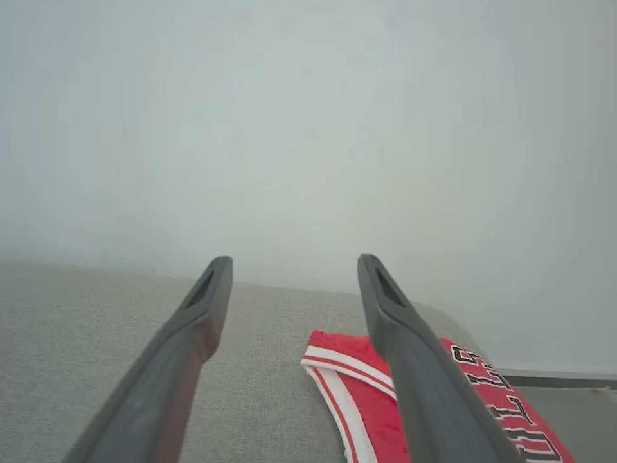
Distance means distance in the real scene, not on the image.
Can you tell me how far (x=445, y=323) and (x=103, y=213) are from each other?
2.105 feet

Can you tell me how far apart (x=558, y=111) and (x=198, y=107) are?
2.090 feet

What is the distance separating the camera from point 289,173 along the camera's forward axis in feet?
1.915

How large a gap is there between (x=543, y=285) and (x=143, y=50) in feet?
3.001

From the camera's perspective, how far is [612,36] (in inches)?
21.10

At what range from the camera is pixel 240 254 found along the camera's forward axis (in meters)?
0.632

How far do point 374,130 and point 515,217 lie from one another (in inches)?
13.72

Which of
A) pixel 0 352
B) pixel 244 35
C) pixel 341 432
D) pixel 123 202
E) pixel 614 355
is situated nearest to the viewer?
pixel 341 432

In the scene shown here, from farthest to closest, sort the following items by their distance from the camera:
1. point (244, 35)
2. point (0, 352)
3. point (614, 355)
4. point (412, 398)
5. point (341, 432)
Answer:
1. point (614, 355)
2. point (244, 35)
3. point (0, 352)
4. point (341, 432)
5. point (412, 398)

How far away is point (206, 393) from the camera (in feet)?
0.908

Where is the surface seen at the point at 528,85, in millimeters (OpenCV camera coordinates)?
(382, -254, 557)

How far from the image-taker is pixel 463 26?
52.0 cm

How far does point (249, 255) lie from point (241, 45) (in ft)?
1.190

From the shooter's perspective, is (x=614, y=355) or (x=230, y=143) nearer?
(x=230, y=143)

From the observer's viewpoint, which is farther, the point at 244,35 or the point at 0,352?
the point at 244,35

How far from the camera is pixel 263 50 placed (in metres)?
0.515

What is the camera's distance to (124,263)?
628mm

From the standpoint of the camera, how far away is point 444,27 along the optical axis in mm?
519

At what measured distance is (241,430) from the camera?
250 millimetres

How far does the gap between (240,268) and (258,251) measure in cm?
5.3

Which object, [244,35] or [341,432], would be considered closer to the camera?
[341,432]

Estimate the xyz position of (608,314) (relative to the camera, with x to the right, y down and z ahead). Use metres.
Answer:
(0.738, 0.203, 0.738)

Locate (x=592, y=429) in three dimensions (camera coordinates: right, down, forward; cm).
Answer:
(68.9, 47.9, 69.9)
